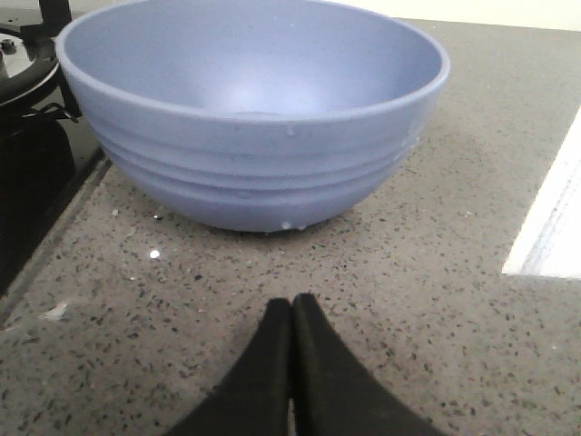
Operator: Estimate, in the real 3D scene, the distance from the spot at pixel (x=341, y=221) to the light-blue ridged bowl at (x=254, y=118). (Unit: m)
Robot: 0.100
Operator: Can you tell how far the light-blue ridged bowl at (x=254, y=118) is from the camera (m)?
Robot: 0.119
Operator: How far is it from the spot at pixel (x=565, y=380) over to the spot at pixel (x=185, y=294) (m)?
Robot: 0.135
